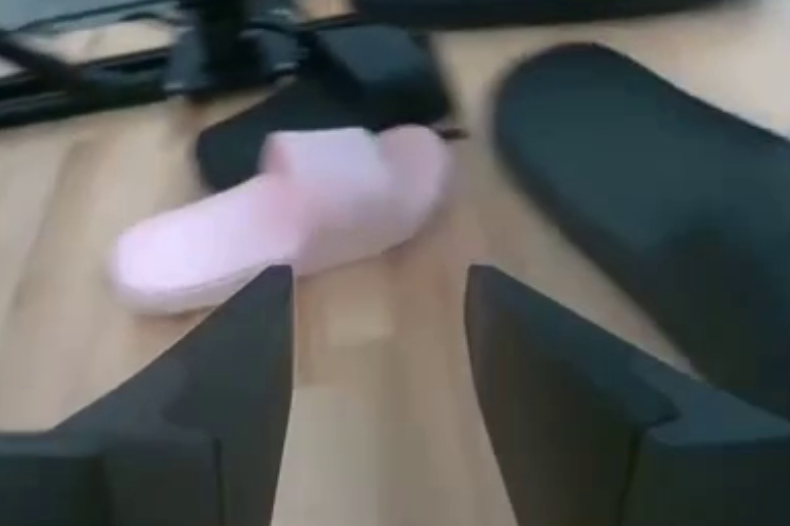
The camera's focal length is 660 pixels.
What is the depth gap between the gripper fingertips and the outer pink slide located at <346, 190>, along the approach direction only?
31.2 cm.
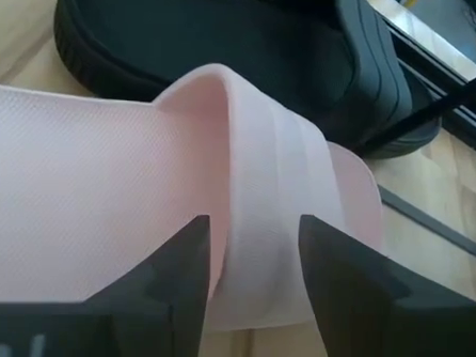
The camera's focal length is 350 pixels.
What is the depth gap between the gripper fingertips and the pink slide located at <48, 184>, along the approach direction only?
3.7 cm.
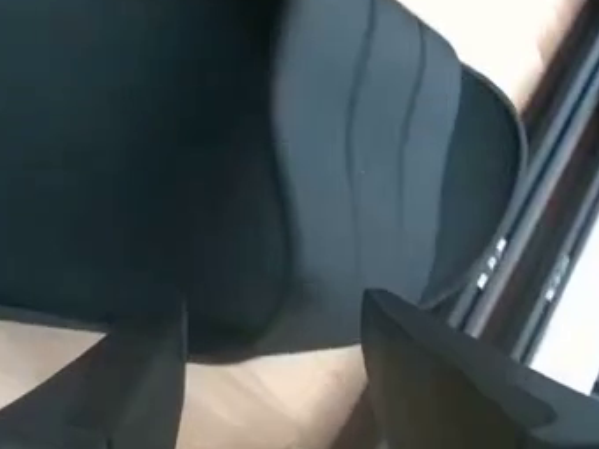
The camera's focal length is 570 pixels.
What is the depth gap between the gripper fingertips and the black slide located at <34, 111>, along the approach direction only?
5.1 cm.
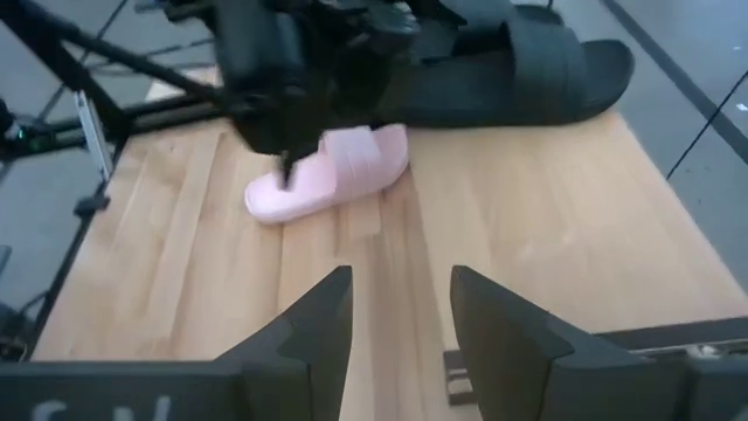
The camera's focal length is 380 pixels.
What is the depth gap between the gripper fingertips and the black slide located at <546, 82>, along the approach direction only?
26.1 cm.
